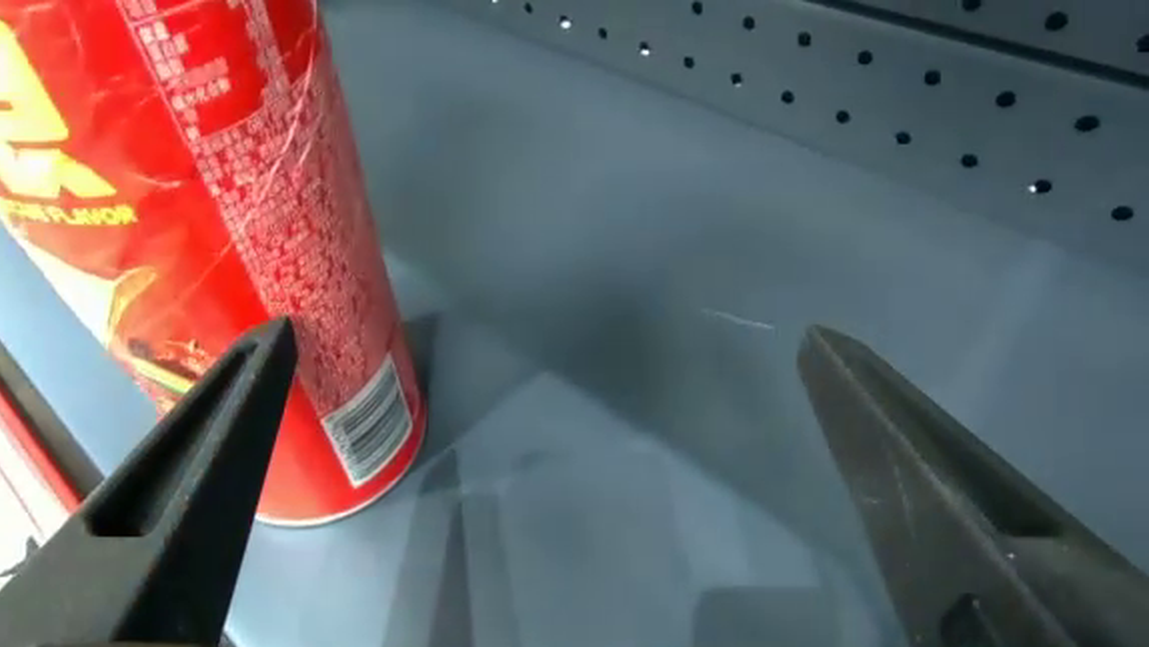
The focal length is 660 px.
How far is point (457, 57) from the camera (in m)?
0.34
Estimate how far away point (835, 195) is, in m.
0.25
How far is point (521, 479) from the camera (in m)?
0.19
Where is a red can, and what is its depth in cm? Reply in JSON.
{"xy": [137, 119], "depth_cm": 8.9}
